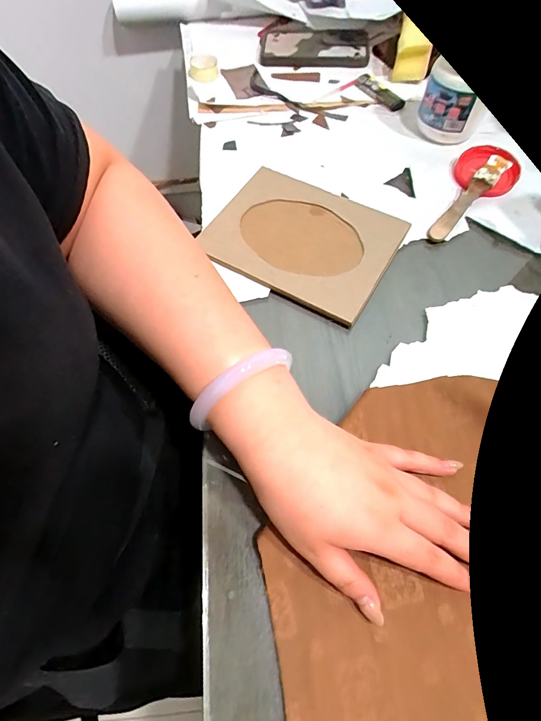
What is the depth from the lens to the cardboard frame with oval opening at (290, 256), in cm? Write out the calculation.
Opposite edges: (225, 206), (380, 281)
True span across the view ≈ 18.5 cm
Apparent span = √((380 - 225)² + (281 - 206)²) = 172 px
Focal length ≈ 370 px
Depth = focal length · true span / apparent span = 370 · 18.5 / 172 = 39.8 cm
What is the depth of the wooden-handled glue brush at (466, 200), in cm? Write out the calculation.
Opposite edges: (504, 157), (428, 241)
True span across the view ≈ 12.4 cm
Apparent span = √((504 - 428)² + (241 - 157)²) = 113 px
Depth = focal length · true span / apparent span = 370 · 12.4 / 113 = 40.6 cm
